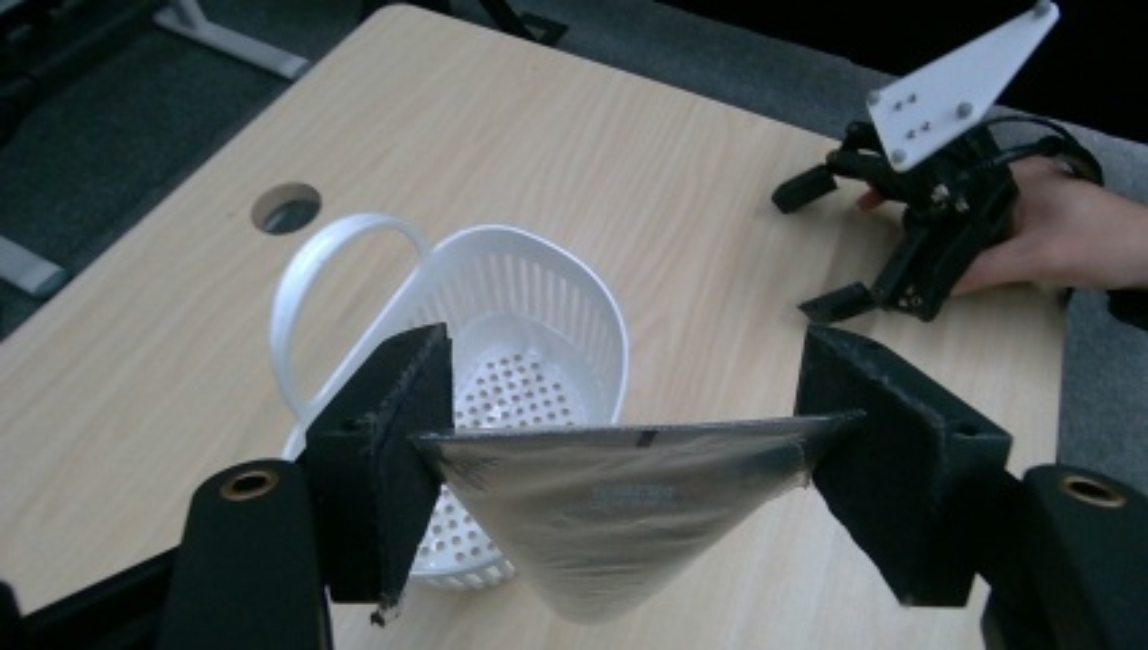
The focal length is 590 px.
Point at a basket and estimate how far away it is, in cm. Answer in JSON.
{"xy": [523, 304], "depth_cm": 33.1}
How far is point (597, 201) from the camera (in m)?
0.430
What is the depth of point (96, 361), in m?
0.361
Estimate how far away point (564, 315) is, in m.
0.318
